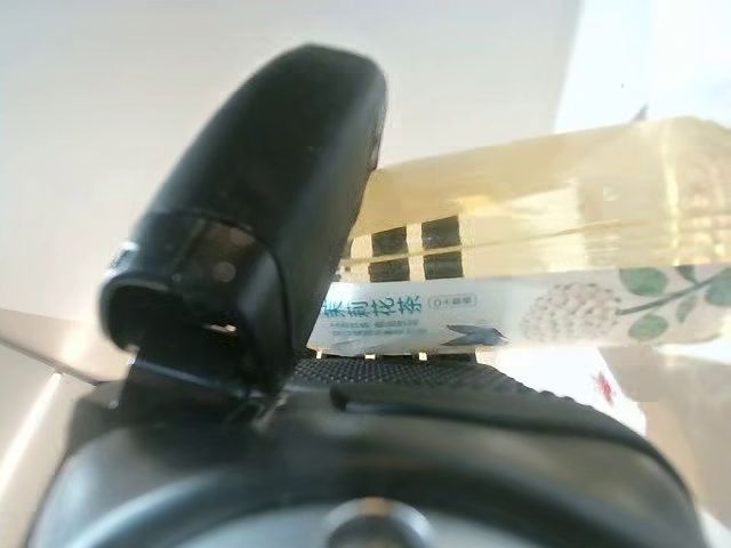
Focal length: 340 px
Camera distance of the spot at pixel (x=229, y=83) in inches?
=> Approximately 8.2 inches
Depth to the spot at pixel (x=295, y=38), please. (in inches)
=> Approximately 7.4 inches
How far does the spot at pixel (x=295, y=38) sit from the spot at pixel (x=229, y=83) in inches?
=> Approximately 1.9 inches
